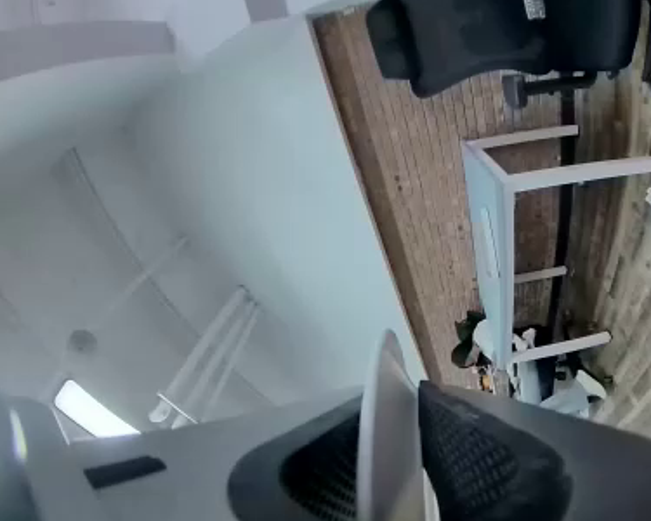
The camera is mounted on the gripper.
Is the camera more than 0.5 m away from the desk? (Y/N)
Not visible? Then just say "not visible".
Y.

Point x=631, y=289 and point x=460, y=334: which of them is farther from the lens?
Point x=460, y=334.

